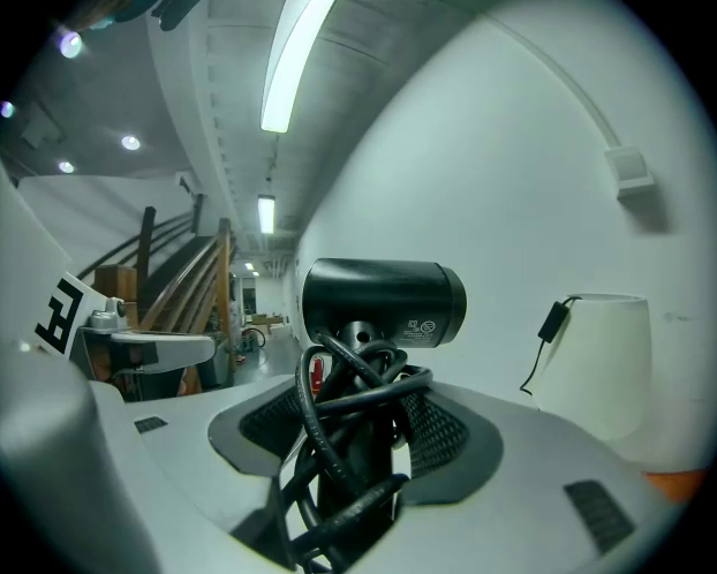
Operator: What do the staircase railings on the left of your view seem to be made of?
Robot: The staircase railings seem to be made of wood.
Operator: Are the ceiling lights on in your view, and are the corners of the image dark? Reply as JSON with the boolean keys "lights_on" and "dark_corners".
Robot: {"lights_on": true, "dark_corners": true}
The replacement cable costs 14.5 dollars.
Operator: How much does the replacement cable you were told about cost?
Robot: The replacement cable costs 14.5 dollars.
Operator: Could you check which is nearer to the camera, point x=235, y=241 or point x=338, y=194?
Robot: point x=338, y=194
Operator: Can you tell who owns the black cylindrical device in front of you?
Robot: No, I can't tell from the photo who owns the black cylindrical device.
